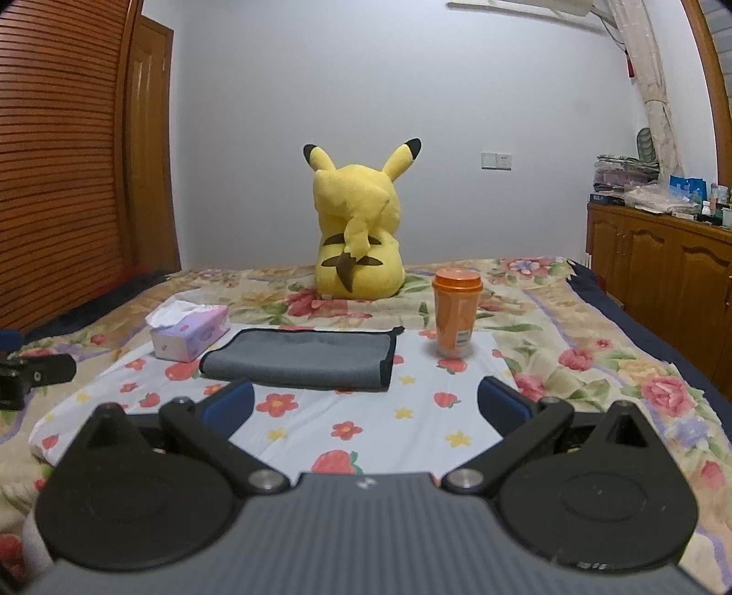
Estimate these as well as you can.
In this image, would the orange cup be right or left of the tissue box near 184,342?
right
Quick check: is the orange cup more than 0.04 m wide? True or false?
true
The grey towel near 326,360 stays put; to reach it, must the yellow plush move farther from the camera or closer to it?
closer
i need to know: does the yellow plush go farther from the camera or closer to the camera when it's moved to the orange cup?
closer
The grey towel near 326,360 doesn't move. Which way, right or left, does the tissue box near 184,342 need to travel in the image to reach it?
right
Picture-wise, does getting the grey towel near 326,360 to the yellow plush require moving it down or up?
up
